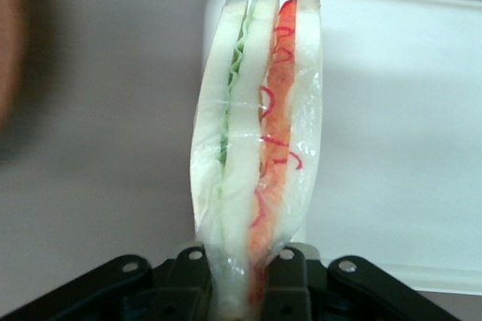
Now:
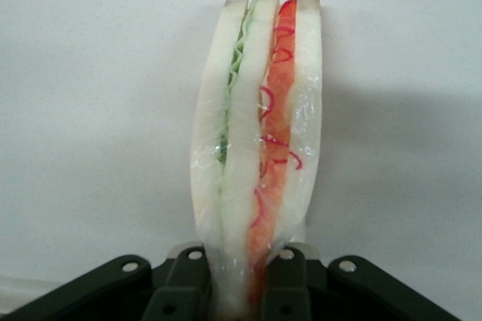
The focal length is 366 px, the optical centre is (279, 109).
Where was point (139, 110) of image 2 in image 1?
[357, 138]
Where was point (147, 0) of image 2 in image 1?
[375, 66]
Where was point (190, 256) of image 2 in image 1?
on the gripper
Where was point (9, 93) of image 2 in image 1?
hidden
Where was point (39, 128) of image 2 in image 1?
hidden
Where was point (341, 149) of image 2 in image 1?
out of view
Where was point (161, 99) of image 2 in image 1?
[373, 131]
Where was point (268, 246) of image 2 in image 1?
moved
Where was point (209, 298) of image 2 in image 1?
on the gripper
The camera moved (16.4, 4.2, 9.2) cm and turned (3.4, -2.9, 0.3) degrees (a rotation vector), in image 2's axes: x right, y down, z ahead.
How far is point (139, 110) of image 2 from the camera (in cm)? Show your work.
In image 1: (357, 138)
Lens distortion: small
Without the rotation = (357, 138) rotated by (-3.4, 2.9, -0.3) degrees = (377, 160)
Shift in x = 377 - 139 = 238 px
Pixels from centre = 377 - 279 = 98 px
Depth = (focal length * move right - pixels from centre * move ahead) / shift = (366 * 16.4 - 98 * 9.2) / 238 = (6002.4 - 901.6) / 238 = 5100.8 / 238 = 21.4 cm
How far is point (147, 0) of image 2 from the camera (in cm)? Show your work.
In image 1: (375, 66)
Lens distortion: small
Without the rotation = (375, 66) rotated by (-3.4, 2.9, -0.3) degrees = (394, 87)
Shift in x = 394 - 147 = 247 px
Pixels from centre = 394 - 279 = 115 px
Depth = (focal length * move right - pixels from centre * move ahead) / shift = (366 * 16.4 - 115 * 9.2) / 247 = (6002.4 - 1058) / 247 = 4944.4 / 247 = 20.0 cm
